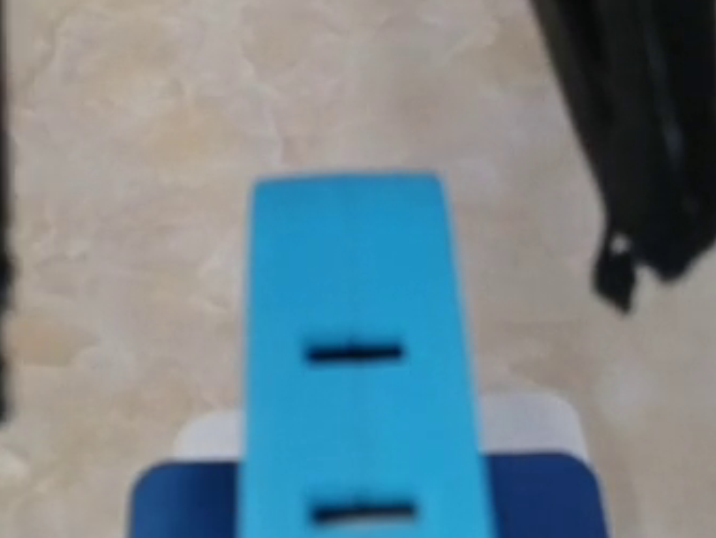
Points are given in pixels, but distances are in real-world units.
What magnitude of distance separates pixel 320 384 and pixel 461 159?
21.8cm

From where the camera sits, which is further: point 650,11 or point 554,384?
point 554,384

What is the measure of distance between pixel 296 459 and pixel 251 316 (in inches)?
0.47

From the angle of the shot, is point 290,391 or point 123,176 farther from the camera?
point 123,176

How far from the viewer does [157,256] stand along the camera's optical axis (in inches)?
10.41

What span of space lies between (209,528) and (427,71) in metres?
0.203

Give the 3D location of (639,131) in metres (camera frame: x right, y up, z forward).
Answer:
(0.022, 0.011, 0.083)

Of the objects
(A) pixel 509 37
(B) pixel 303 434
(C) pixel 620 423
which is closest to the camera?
(B) pixel 303 434

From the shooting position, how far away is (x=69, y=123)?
0.290 meters

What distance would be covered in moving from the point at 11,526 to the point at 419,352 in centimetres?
16.9

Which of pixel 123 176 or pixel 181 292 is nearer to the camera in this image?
pixel 181 292

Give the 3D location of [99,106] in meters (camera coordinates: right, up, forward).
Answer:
(-0.071, 0.045, 0.295)

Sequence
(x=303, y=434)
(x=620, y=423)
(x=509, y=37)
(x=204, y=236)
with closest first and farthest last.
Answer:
(x=303, y=434)
(x=620, y=423)
(x=204, y=236)
(x=509, y=37)

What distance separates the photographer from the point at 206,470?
0.434ft

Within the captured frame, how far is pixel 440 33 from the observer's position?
31.8cm

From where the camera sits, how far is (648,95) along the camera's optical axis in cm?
8.0

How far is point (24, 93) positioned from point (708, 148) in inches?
9.86

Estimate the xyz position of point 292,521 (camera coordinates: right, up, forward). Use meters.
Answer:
(-0.004, -0.016, 0.067)

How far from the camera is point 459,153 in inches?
11.37

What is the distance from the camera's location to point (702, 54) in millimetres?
79

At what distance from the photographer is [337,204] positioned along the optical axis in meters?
0.087

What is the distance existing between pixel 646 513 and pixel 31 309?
148mm

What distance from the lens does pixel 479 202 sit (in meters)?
0.279
